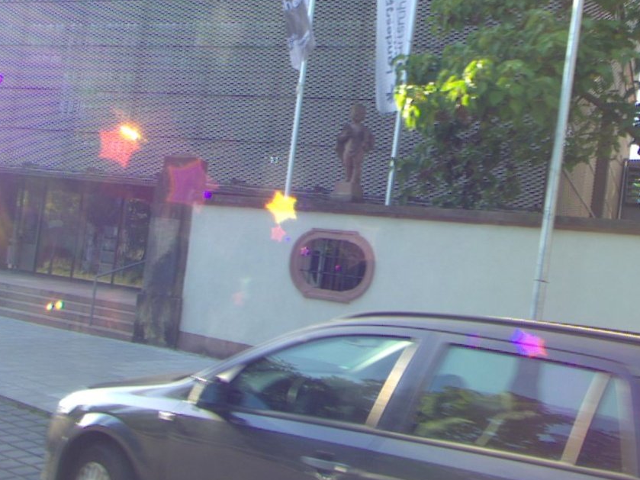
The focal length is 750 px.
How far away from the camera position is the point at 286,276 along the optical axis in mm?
11232

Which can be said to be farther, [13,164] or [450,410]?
[13,164]

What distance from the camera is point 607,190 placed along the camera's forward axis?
25034 mm

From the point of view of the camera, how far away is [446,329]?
962 cm

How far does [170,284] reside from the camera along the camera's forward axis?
41.0 ft

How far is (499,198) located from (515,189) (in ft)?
1.23

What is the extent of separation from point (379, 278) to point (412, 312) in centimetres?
68

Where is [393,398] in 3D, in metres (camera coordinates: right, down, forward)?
(0.31, 0.63, 3.06)

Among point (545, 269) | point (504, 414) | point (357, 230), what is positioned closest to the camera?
point (504, 414)

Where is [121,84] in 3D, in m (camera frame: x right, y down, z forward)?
(-5.02, -3.78, 19.91)

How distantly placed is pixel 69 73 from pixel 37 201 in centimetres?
432

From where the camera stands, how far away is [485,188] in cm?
1228

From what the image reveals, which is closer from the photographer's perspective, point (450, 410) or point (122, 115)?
point (450, 410)

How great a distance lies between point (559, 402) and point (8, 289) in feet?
50.6

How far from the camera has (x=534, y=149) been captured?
1257cm

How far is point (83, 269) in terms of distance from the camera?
2126 centimetres

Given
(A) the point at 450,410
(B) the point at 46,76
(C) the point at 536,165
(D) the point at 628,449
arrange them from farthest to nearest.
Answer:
(B) the point at 46,76, (C) the point at 536,165, (A) the point at 450,410, (D) the point at 628,449

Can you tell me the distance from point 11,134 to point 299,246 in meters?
13.2

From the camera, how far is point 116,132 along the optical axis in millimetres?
19742

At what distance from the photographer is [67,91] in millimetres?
20513

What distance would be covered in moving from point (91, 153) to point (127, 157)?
1174 millimetres

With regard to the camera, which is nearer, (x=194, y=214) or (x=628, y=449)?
(x=628, y=449)

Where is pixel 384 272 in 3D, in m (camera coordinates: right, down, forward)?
(0.89, 0.43, 10.25)
